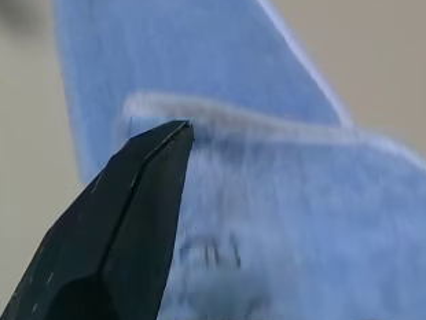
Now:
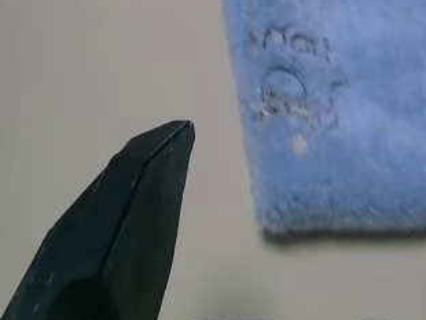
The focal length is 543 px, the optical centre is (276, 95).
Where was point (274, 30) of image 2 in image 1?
hidden
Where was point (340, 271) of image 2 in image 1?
out of view
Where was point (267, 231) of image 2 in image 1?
out of view
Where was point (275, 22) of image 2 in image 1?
hidden
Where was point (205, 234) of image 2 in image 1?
out of view
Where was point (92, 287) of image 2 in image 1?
on the gripper
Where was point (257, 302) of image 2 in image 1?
out of view
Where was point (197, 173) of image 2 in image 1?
out of view
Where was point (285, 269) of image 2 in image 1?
out of view
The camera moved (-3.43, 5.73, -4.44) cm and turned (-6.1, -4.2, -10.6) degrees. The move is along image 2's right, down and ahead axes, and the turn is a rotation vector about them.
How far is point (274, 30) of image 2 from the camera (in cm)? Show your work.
In image 1: hidden, so can't triangulate
Estimated depth ~ 23.1 cm
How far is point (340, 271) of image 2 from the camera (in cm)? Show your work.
In image 1: out of view, so can't triangulate
Estimated depth ~ 17.3 cm
